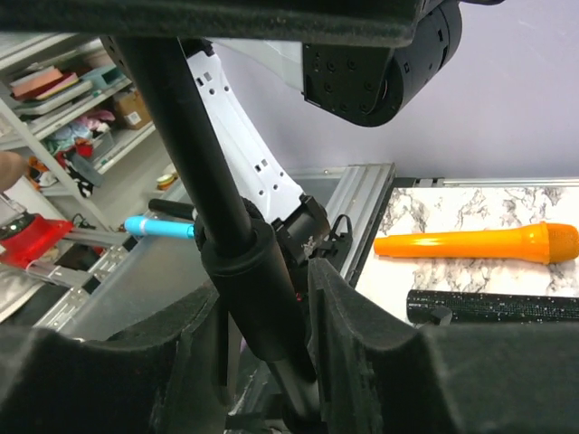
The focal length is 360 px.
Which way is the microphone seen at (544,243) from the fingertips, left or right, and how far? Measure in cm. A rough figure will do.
29 centimeters right
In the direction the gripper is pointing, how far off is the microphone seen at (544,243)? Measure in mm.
148 millimeters
